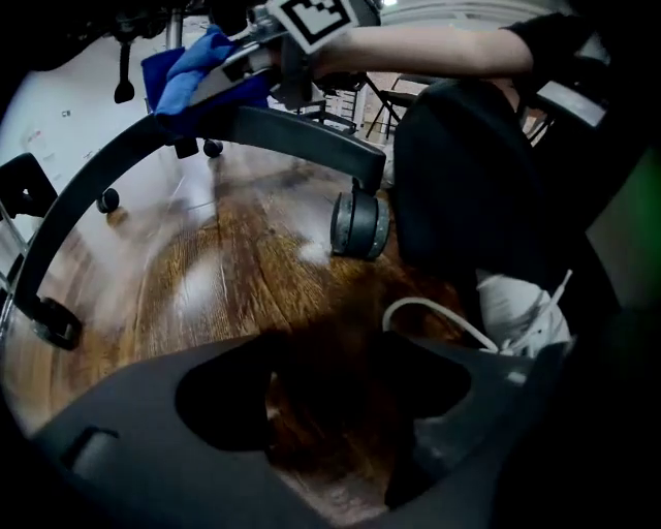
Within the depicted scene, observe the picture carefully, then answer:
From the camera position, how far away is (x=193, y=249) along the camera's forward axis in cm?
16.0

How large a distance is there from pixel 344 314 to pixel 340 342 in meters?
0.023

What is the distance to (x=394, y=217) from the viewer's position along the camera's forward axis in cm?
23.0

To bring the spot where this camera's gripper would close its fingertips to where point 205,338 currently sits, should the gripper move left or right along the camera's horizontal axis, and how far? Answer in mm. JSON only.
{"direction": "left", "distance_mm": 104}

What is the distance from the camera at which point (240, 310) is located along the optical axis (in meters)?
0.115

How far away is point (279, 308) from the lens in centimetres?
12.0

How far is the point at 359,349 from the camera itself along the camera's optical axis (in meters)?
0.101

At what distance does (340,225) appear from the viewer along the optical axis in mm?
140

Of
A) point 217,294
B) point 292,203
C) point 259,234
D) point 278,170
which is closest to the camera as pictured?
point 217,294

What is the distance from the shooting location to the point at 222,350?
47mm

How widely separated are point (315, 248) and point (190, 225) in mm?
207

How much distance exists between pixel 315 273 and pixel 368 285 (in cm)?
5.1

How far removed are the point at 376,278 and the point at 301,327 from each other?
0.082m

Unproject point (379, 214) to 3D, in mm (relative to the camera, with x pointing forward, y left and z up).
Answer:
(139, -48, 43)

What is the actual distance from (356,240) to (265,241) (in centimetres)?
10.4

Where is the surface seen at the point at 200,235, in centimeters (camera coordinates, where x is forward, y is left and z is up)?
(18.0, 17.6, 3.5)

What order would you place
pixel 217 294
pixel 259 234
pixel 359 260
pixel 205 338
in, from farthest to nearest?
pixel 259 234 > pixel 359 260 > pixel 217 294 > pixel 205 338

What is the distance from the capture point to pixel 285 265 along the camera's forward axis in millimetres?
152

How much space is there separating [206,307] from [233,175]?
397 mm

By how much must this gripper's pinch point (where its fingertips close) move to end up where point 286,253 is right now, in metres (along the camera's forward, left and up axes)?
(0.053, 0.052, 0.060)

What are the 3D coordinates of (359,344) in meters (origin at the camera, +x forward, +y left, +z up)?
(0.104, -0.023, -0.061)

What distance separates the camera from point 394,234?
199 millimetres

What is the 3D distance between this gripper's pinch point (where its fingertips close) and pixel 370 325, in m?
0.025

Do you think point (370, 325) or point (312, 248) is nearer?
point (370, 325)

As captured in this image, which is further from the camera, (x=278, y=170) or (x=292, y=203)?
(x=278, y=170)

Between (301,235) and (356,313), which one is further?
(301,235)
